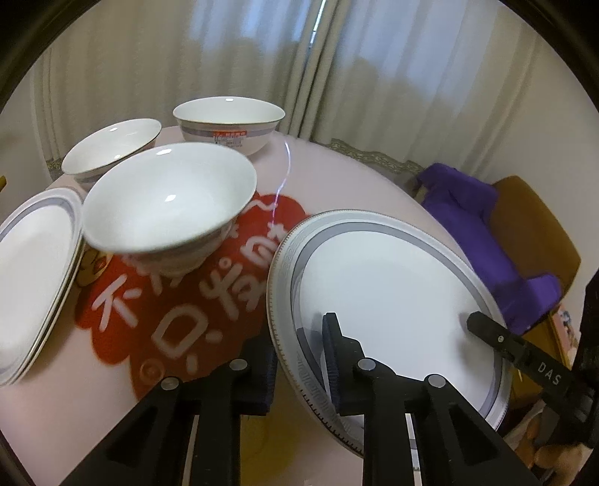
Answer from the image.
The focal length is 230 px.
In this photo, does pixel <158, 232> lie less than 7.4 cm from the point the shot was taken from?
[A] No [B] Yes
A
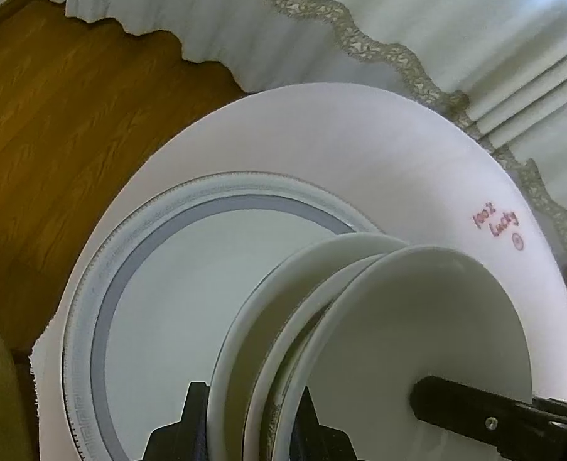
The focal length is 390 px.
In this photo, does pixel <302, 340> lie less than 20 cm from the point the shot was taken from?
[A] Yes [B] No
A
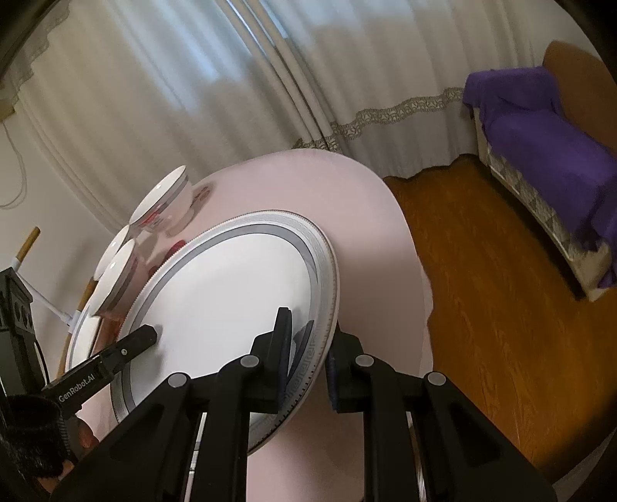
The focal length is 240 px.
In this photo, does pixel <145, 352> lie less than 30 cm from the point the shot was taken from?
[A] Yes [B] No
A
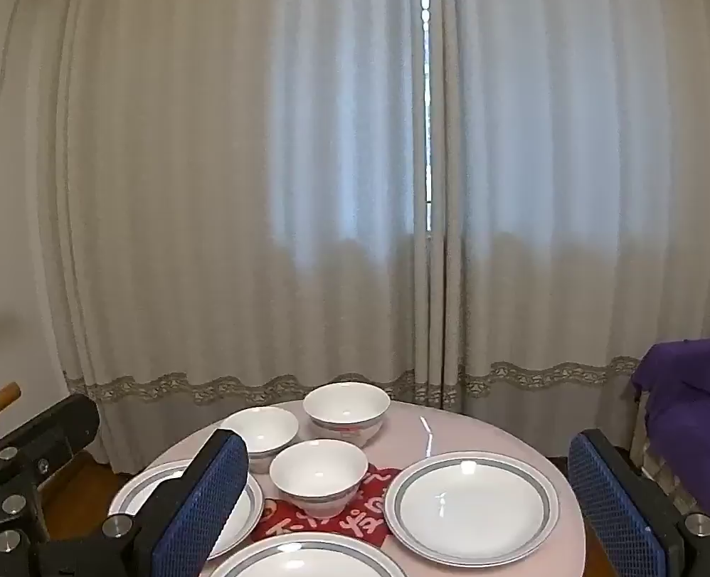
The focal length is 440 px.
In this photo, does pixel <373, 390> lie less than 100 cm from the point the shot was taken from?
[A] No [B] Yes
B
